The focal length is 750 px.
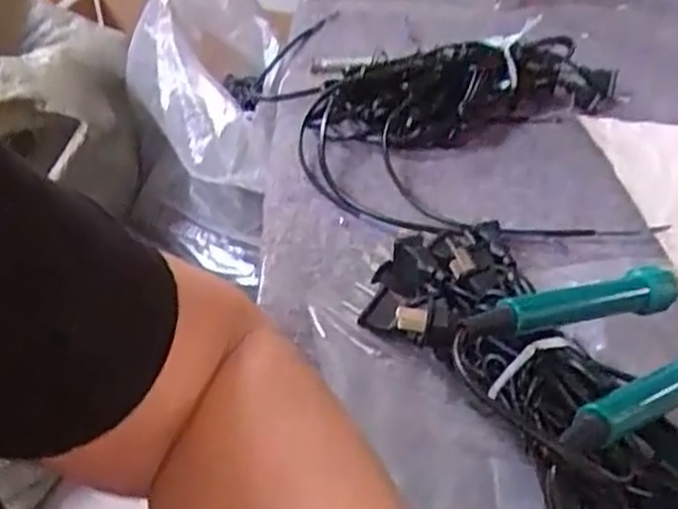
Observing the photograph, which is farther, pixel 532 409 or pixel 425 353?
pixel 425 353

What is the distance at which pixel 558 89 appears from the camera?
629 mm

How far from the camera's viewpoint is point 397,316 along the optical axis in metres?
0.382

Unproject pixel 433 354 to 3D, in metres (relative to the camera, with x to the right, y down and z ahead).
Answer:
(0.049, 0.052, 0.391)

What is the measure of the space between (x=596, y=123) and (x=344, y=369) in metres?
0.323

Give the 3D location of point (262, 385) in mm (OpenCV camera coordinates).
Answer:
(-28, 48, 277)

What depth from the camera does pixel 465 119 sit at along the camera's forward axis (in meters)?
0.583

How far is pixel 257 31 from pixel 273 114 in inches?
8.84

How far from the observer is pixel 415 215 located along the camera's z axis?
1.637ft

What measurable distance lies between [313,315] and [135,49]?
44.5cm

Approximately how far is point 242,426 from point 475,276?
168mm

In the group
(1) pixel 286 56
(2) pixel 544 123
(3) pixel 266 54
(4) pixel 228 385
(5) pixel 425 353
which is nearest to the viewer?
(4) pixel 228 385

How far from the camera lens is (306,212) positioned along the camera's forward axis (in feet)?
1.655

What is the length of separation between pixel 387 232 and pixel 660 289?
6.91 inches

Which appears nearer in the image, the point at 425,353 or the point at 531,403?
the point at 531,403

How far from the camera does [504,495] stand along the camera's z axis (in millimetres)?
336

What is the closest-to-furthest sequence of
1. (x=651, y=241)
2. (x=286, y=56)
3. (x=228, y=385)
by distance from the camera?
(x=228, y=385)
(x=651, y=241)
(x=286, y=56)

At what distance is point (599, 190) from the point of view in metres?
0.512

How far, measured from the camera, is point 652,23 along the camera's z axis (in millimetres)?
769

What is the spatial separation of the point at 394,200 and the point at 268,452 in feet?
0.902

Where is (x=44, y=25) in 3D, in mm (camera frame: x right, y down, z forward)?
(-364, -283, 942)

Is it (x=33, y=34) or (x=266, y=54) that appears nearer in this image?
(x=266, y=54)

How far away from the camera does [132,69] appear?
2.490 ft
